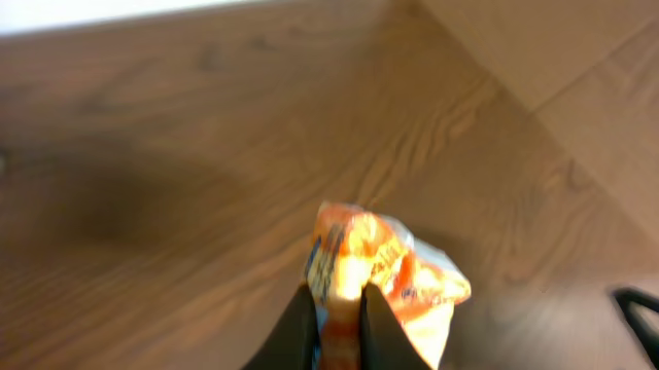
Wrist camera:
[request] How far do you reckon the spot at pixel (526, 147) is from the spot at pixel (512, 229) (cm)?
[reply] 21.4 centimeters
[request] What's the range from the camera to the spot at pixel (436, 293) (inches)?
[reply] Maybe 4.6 inches.
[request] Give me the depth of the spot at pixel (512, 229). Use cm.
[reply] Somewhere near 48.3 centimeters.
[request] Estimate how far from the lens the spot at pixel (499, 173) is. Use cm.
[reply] The camera is 53.9 centimeters from the spot at pixel (499, 173).
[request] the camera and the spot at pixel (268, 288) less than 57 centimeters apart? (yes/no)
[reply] Yes.
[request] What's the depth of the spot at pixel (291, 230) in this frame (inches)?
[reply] 13.3 inches.
